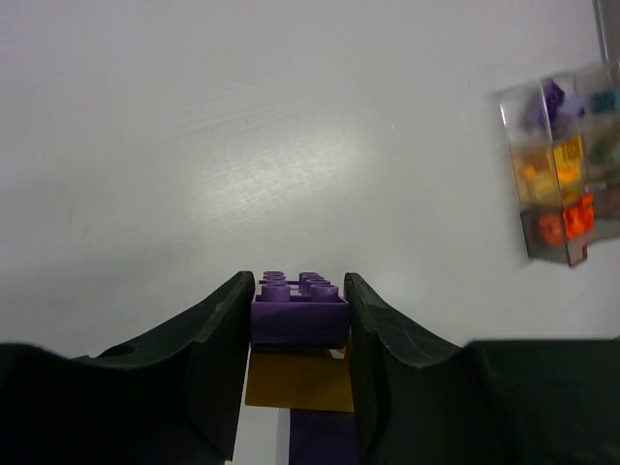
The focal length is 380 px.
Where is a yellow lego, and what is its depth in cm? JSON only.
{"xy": [304, 382], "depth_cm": 12.3}
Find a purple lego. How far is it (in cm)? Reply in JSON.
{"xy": [294, 317], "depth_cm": 12.1}
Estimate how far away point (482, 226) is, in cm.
50.6
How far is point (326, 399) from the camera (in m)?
0.122
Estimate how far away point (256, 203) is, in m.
0.385
